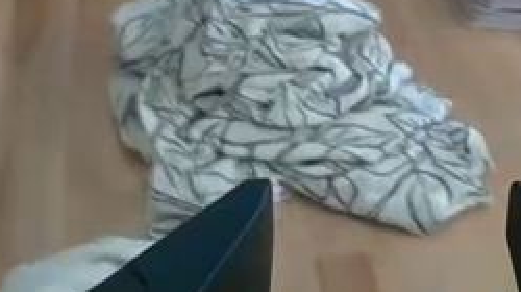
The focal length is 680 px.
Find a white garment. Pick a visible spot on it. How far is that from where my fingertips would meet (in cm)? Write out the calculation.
Where the fingertips would meet: at (401, 210), depth ≈ 10.9 cm
White garment: at (267, 92), depth ≈ 40.0 cm
Ahead = object depth − fingertip depth = 40.0 − 10.9 = 29.1 cm
Right of the fingertips ≈ -5.1 cm
Down from the fingertips ≈ -2.0 cm
Total distance = √(ahead² + right² + down²) = √(29.1² + (-5.1)² + (-2.0)²) = 29.6 cm
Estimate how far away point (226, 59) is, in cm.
39.8
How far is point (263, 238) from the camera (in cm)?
9.2
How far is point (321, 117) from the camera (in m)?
0.408
